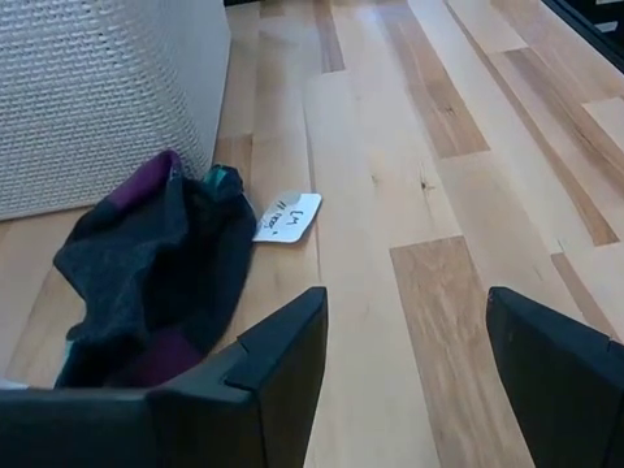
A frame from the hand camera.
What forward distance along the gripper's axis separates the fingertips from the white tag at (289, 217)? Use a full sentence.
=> The forward distance from the fingertips along the tool axis to the white tag at (289, 217) is 170 millimeters.
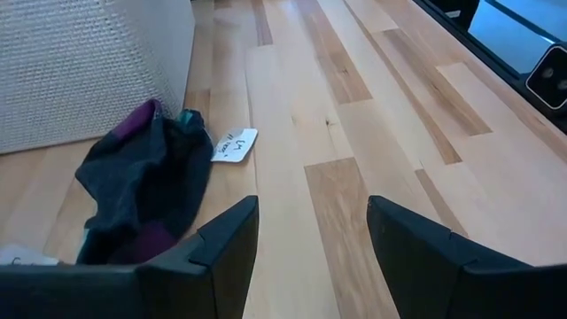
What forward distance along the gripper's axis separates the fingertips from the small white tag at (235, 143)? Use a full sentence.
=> The forward distance from the fingertips along the tool axis to the small white tag at (235, 143) is 171 millimeters.
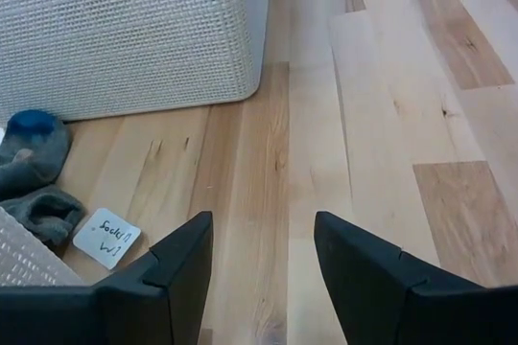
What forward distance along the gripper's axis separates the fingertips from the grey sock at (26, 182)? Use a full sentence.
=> The forward distance from the fingertips along the tool axis to the grey sock at (26, 182) is 156 millimeters.
